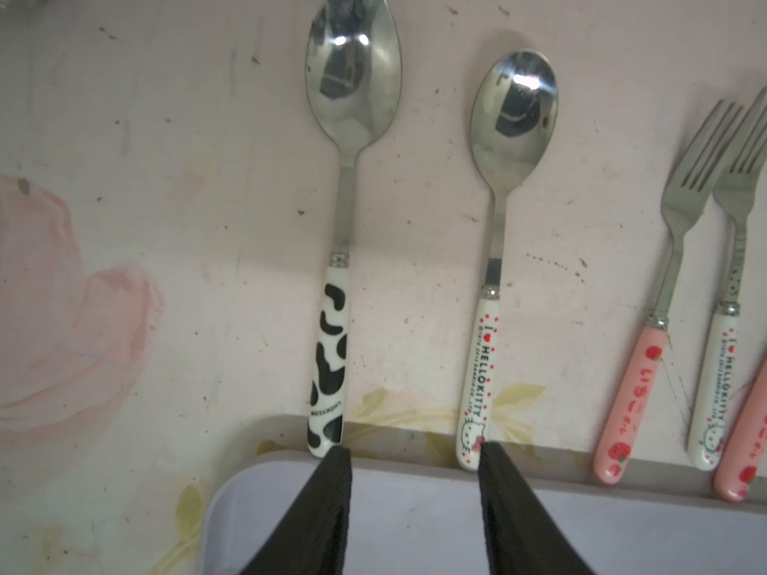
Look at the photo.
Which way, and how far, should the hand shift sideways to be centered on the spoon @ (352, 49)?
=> left by 2.5 cm
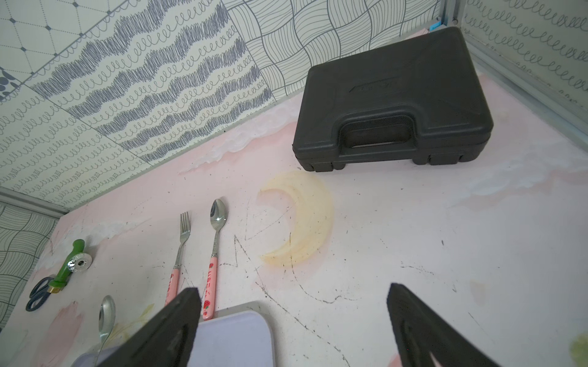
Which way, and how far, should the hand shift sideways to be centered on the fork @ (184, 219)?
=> left by 21.9 cm
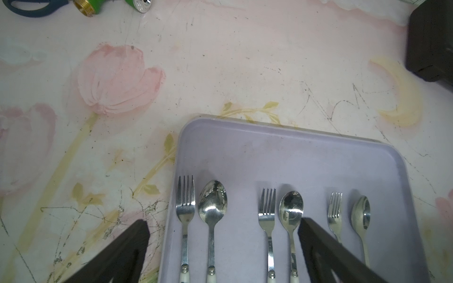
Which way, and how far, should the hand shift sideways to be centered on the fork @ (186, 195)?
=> left by 4.9 cm
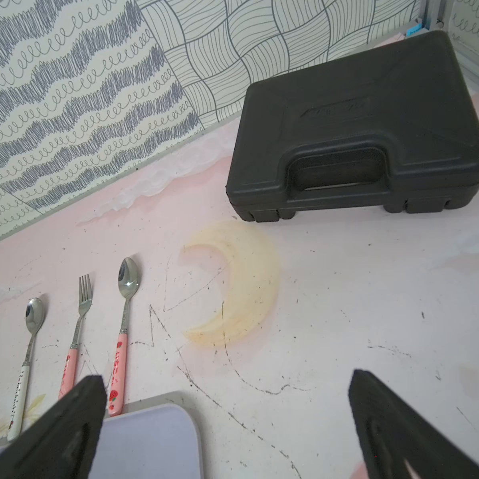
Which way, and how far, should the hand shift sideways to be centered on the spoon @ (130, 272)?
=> left by 13.4 cm
